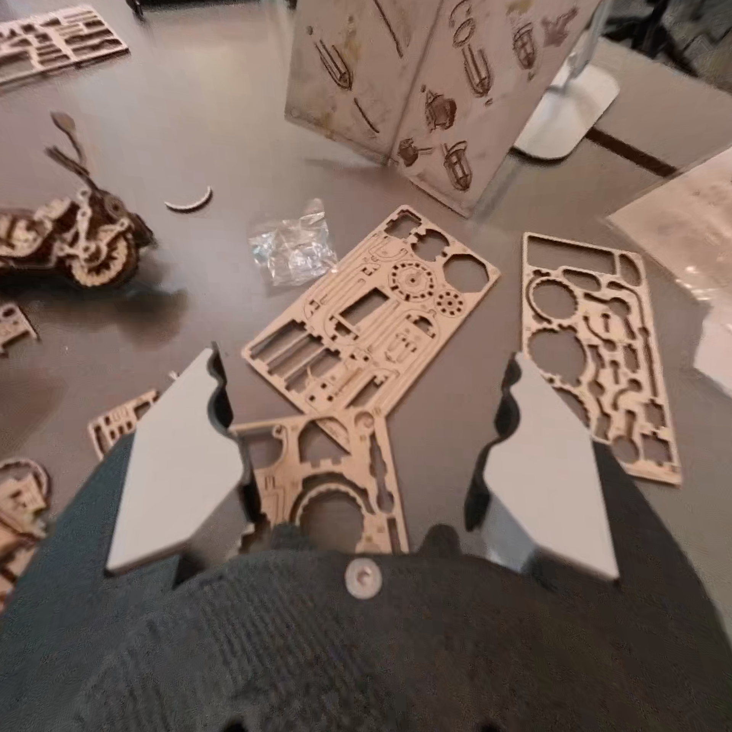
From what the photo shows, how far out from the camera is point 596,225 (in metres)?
0.245

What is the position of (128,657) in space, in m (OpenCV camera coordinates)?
(-0.032, 0.040, 0.042)

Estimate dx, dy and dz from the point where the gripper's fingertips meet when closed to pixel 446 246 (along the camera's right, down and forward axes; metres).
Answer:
(0.060, -0.075, 0.078)

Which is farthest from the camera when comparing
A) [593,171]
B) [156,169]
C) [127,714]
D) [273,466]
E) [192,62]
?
[192,62]

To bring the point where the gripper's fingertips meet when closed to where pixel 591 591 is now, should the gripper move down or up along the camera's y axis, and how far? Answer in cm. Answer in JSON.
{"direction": "down", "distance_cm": 5.3}

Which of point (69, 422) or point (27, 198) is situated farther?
point (27, 198)

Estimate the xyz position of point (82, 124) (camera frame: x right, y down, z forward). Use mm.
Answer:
(-234, -200, 254)

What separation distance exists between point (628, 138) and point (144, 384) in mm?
451

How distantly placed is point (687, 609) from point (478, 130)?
26.0cm

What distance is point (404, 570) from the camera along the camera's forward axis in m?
0.051

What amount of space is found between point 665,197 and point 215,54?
43.2 centimetres

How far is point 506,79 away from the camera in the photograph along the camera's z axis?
193mm

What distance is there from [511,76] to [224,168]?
0.695 feet

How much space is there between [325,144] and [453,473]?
0.913ft

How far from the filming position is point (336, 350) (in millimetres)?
191

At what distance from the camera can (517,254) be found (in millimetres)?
231

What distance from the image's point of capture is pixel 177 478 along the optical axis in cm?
7.0

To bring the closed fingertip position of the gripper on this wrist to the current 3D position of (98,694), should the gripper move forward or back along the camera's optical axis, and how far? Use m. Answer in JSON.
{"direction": "back", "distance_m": 0.114}

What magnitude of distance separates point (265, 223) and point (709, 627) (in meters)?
0.264

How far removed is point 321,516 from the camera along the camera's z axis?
6.34 inches

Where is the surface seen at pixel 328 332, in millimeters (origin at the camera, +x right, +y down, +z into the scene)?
(-24, -21, 194)

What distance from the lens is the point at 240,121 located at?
0.267 metres

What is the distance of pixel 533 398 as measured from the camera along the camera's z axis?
95 millimetres

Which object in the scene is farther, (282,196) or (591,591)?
(282,196)

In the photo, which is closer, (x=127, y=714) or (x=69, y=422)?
(x=127, y=714)

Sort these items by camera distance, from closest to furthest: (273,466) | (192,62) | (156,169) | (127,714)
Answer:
(127,714) < (273,466) < (156,169) < (192,62)

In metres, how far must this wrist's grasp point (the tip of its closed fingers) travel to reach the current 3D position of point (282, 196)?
0.159
